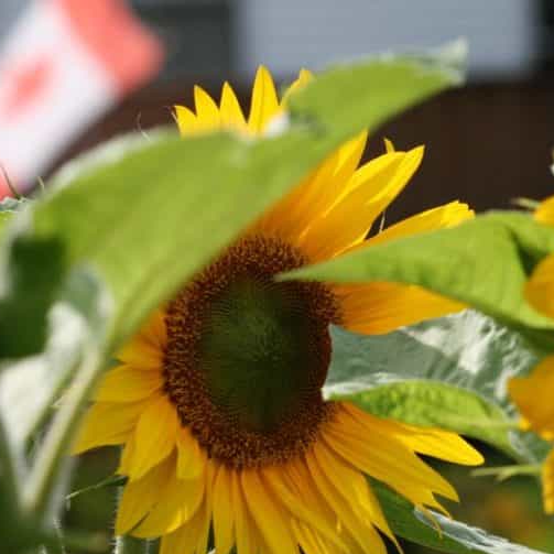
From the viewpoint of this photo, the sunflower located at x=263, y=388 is 50in away.
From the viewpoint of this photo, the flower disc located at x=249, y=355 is 49in away.
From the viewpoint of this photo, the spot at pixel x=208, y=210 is 31in away.
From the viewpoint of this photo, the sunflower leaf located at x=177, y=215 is 31in away.
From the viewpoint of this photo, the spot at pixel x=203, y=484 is 47in away.
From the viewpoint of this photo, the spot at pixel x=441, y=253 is 36in away.
